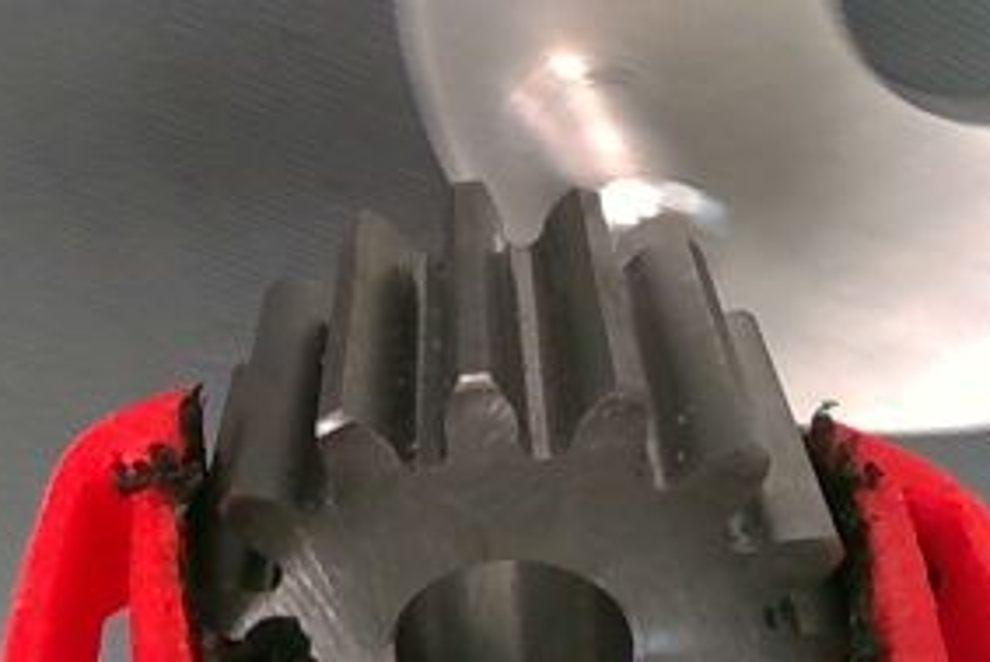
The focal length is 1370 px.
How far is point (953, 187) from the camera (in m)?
0.163
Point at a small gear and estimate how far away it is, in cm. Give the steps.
Position in the image: (519, 478)
Edge pixels: (209, 540), (828, 518)
Size in pixels = √((828 − 209)² + (540 − 518)²) = 619 px
Real size ≈ 3.7 cm
Distance from the camera = focal length × real size ÷ size in pixels = 1370 × 3.7 ÷ 619 = 8.2 cm
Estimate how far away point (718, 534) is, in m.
0.079
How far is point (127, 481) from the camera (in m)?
0.081
